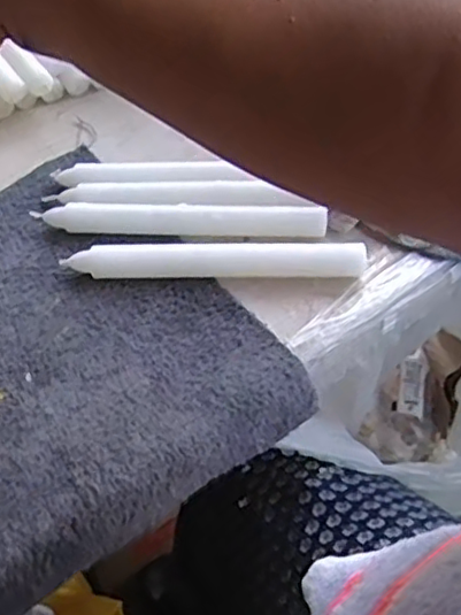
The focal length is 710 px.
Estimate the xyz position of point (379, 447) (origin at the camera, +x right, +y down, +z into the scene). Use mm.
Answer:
(161, 151, 784)

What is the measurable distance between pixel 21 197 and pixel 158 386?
8.20 inches

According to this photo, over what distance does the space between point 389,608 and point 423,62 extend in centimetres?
18.6

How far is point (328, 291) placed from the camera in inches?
19.13

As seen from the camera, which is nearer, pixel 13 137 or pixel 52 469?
pixel 52 469

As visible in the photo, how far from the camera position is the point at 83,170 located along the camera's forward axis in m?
0.534

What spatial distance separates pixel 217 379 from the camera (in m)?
0.444

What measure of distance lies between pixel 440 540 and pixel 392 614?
4.0cm

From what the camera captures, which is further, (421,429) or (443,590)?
(421,429)

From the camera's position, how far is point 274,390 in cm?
44.6

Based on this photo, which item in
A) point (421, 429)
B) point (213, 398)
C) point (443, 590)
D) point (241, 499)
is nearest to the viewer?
point (443, 590)

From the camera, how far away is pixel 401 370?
783 millimetres

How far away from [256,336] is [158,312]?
6.9 centimetres

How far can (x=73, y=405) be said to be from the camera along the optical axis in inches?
17.21

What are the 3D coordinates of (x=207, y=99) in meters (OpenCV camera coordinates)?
(-0.008, -0.072, 0.242)

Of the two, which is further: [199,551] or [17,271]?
[199,551]

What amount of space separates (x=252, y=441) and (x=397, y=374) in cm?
39.3

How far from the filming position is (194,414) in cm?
43.3

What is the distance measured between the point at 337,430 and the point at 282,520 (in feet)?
0.289

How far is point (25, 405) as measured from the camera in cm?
43.7

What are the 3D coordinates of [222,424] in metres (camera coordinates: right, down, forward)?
(-0.005, 0.071, 0.436)

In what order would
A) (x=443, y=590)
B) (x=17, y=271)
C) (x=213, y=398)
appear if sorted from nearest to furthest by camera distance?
(x=443, y=590) → (x=213, y=398) → (x=17, y=271)

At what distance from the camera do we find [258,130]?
245 mm
